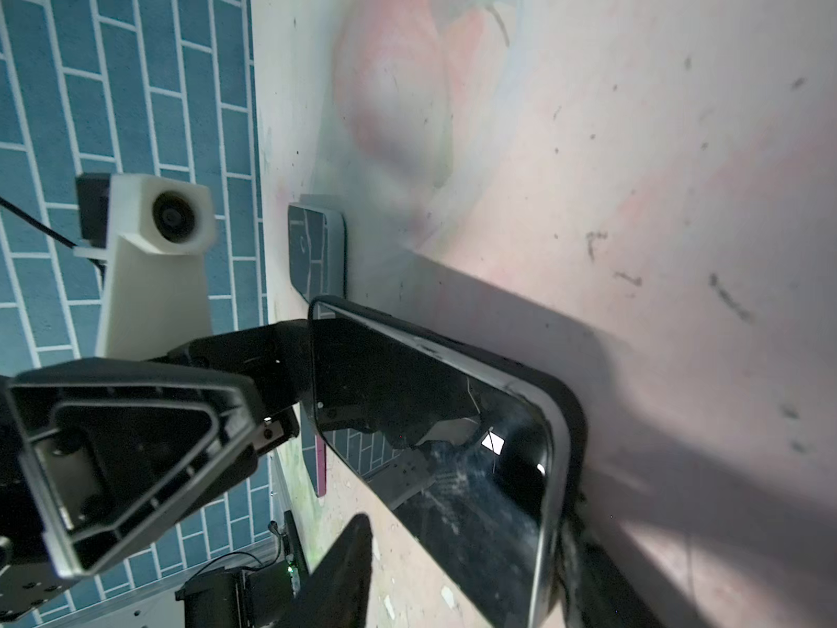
> How far are you from the phone at 457,430? Measure from the fingertips. I need it in centimeters. A rough figure will do. Just the number.
3
